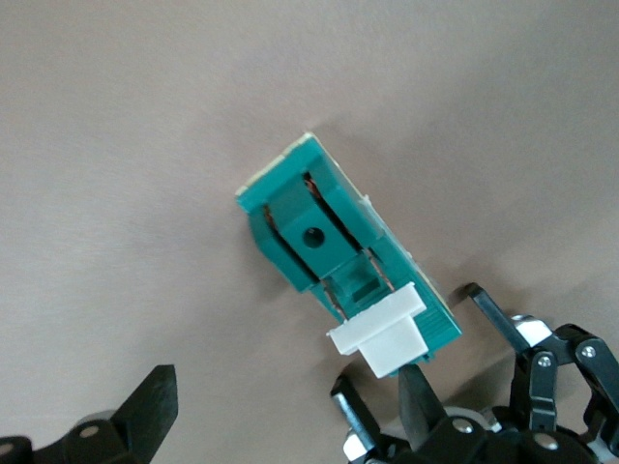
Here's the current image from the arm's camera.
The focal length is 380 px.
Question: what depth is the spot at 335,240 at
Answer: Estimated at 14.4 cm.

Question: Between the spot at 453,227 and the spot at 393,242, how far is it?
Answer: 4.4 cm

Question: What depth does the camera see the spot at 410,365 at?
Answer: Roughly 14.2 cm.

